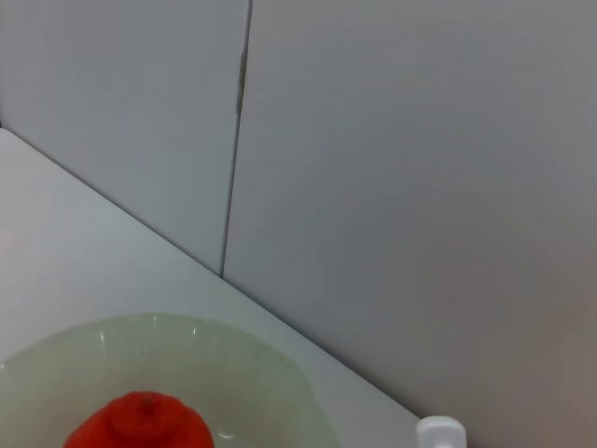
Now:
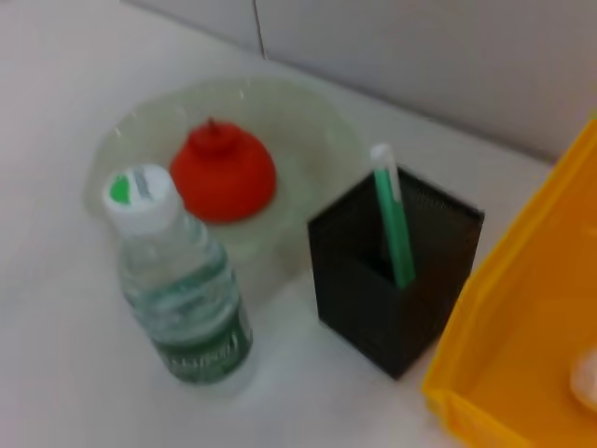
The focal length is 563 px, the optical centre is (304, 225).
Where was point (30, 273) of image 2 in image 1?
out of view
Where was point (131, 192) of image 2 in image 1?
out of view
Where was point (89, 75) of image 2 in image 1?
out of view
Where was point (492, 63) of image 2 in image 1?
[516, 380]
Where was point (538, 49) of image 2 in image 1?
[580, 385]
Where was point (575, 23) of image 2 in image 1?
out of view
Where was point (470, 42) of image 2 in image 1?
[491, 348]
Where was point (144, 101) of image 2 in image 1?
[58, 312]
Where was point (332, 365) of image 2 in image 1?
out of view
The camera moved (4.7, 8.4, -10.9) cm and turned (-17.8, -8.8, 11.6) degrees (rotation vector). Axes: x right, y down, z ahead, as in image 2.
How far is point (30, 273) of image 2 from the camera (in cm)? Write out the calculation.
In image 1: out of view, so can't triangulate
Estimated depth ≈ 45.4 cm
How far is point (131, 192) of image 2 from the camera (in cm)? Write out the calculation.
In image 1: out of view, so can't triangulate
Estimated depth ≈ 25.4 cm
